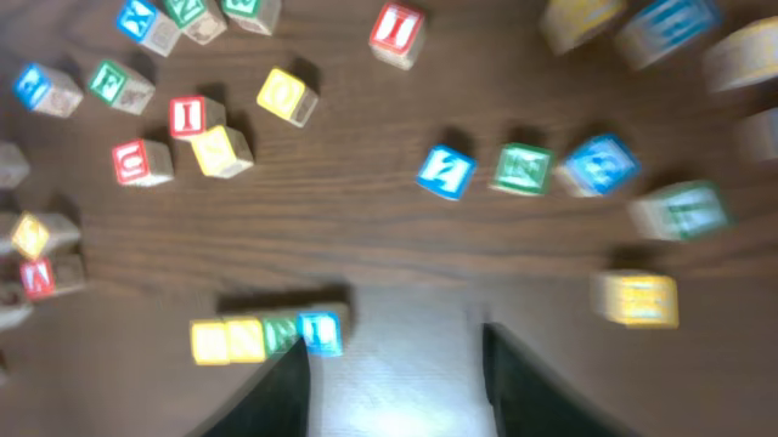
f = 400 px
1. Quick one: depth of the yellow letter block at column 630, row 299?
~24.9 centimetres
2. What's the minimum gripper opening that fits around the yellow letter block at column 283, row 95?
~4.0 centimetres
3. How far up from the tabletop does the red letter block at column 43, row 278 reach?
~3.1 centimetres
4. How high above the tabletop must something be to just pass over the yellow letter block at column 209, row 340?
~3.3 centimetres
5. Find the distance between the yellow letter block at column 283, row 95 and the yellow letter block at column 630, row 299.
~27.5 centimetres
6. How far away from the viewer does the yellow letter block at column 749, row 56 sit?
~23.9 centimetres
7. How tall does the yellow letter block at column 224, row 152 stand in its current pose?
~3.1 centimetres
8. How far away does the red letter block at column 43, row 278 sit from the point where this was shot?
~33.4 centimetres
